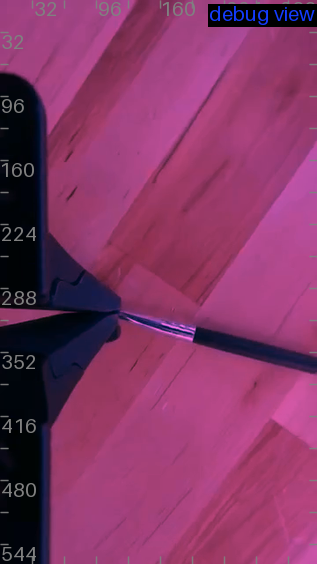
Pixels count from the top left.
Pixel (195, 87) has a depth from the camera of 8.4 centimetres.
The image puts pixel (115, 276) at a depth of 9.1 centimetres.
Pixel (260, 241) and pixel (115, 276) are 4.5 centimetres apart.
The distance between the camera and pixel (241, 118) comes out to 8.3 centimetres.
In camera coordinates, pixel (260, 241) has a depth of 8.4 centimetres.
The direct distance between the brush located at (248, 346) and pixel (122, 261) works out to 4.6 centimetres.
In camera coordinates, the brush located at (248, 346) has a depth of 8.6 centimetres.
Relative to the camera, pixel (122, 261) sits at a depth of 9.0 centimetres.
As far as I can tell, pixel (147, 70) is 8.5 centimetres from the camera.
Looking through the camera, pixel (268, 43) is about 8.1 centimetres away.
